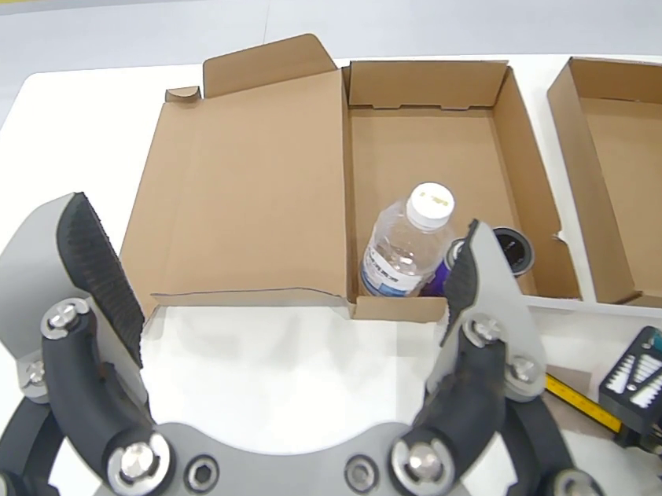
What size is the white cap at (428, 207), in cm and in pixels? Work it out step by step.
Actual span ≈ 3.5 cm
Opposite edges: (419, 228), (440, 184)
Span in pixels = √((440 - 419)² + (228 - 184)²) = 49 px
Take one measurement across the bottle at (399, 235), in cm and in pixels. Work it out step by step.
Actual span ≈ 6.0 cm
Opposite edges: (376, 221), (440, 260)
Span in pixels = √((440 - 376)² + (260 - 221)²) = 75 px
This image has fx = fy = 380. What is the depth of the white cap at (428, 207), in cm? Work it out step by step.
Distance = focal length · actual span / span in pixels = 380 · 3.5 / 49 = 27.1 cm
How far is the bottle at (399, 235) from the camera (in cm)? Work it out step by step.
Distance = focal length · actual span / span in pixels = 380 · 6.0 / 75 = 30.4 cm
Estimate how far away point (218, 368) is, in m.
0.393
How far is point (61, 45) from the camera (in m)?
1.947
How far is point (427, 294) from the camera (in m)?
0.392
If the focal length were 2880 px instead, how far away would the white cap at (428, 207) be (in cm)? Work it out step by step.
Distance = focal length · actual span / span in pixels = 2880 · 3.5 / 49 = 205.7 cm
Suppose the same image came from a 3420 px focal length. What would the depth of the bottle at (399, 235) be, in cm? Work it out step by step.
Distance = focal length · actual span / span in pixels = 3420 · 6.0 / 75 = 273.6 cm
